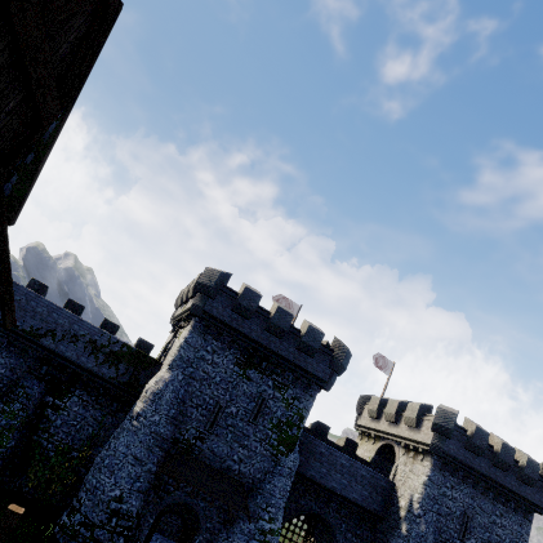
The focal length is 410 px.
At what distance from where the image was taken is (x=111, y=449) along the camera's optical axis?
22.9m

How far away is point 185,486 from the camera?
2419 centimetres

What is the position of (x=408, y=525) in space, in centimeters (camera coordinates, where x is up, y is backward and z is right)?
(-1749, -2930, 919)

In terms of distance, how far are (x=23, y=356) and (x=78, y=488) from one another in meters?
8.73

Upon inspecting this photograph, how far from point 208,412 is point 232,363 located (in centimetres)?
332

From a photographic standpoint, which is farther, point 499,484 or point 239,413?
point 499,484

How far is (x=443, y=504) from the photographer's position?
98.9ft

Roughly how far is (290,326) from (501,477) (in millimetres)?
19545

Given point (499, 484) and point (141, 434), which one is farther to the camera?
point (499, 484)

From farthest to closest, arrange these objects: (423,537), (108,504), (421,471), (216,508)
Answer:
(421,471), (423,537), (216,508), (108,504)

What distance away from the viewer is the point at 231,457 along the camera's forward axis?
25487 millimetres

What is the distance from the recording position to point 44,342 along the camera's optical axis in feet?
82.5

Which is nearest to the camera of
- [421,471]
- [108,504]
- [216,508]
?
[108,504]

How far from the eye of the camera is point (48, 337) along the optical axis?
2528 centimetres

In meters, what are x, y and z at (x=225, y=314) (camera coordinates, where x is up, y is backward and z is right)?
(-2.86, -26.58, -3.12)

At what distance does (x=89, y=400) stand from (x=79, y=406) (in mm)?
696

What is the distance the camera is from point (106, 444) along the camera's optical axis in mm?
23715

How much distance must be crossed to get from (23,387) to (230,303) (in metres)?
13.4

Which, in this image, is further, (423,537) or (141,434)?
(423,537)

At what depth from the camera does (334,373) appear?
2841cm

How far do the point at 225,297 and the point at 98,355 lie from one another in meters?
9.00

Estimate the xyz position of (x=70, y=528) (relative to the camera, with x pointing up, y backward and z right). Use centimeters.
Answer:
(-1353, -2120, -1062)

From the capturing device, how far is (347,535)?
30567 mm
